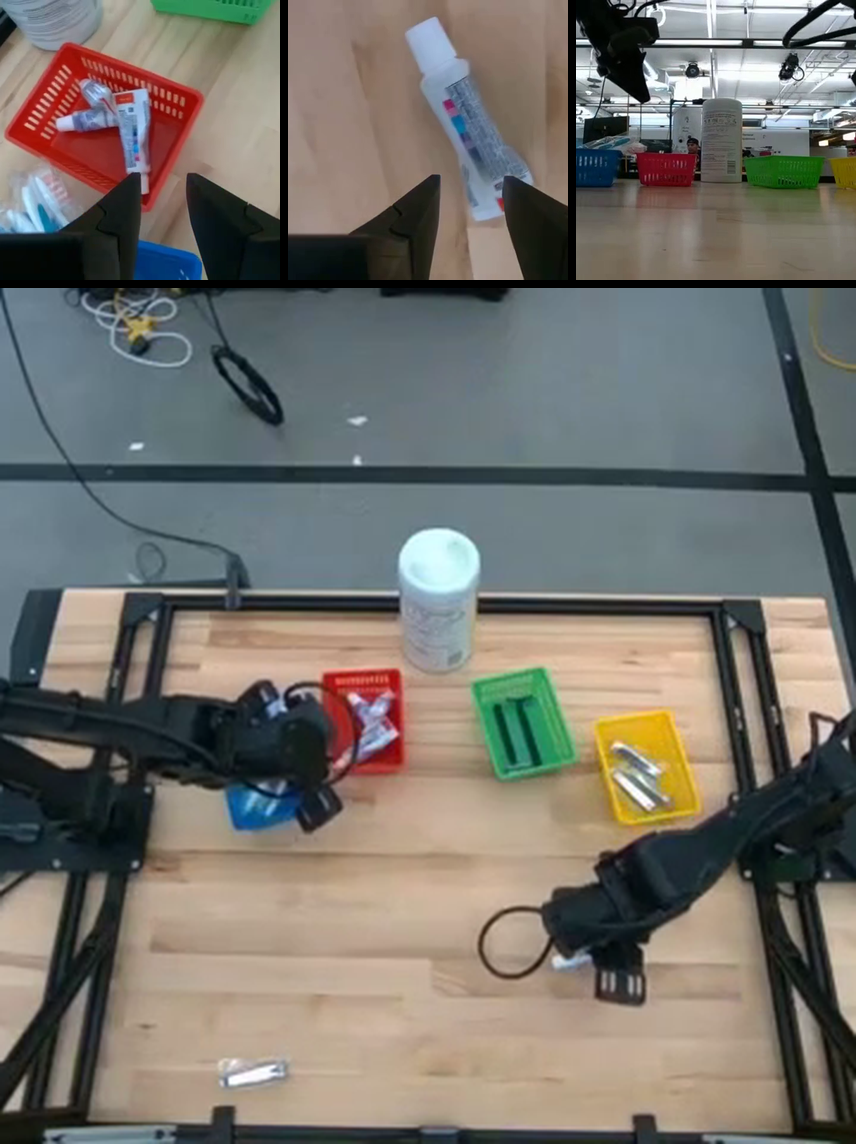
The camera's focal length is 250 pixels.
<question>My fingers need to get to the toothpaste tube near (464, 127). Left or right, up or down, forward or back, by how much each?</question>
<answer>0.5 cm to the left / 2.1 cm up / 1.3 cm forward</answer>
